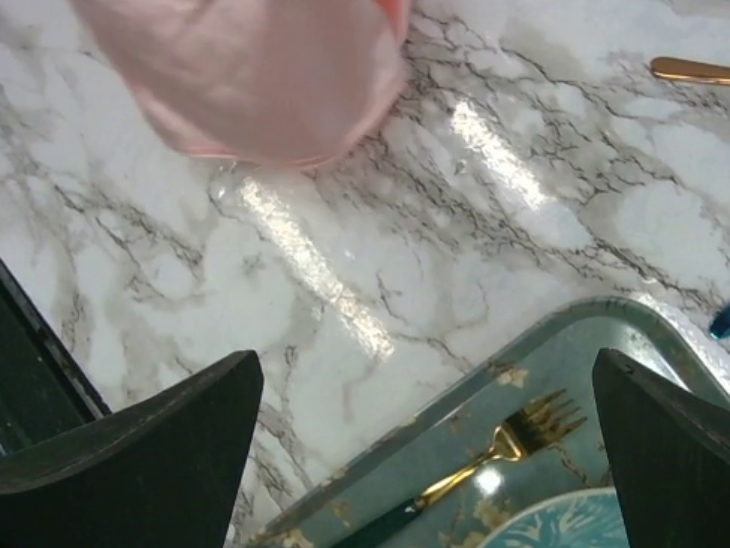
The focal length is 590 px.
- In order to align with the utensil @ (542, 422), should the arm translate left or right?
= right
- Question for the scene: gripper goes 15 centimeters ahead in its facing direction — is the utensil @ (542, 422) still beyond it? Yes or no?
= no
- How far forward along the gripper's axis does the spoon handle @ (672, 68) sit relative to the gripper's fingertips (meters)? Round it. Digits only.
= 0.21
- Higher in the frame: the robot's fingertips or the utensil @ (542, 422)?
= the robot's fingertips
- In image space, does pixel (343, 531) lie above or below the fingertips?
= below
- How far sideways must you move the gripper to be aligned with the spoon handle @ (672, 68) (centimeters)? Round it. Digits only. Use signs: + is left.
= -13
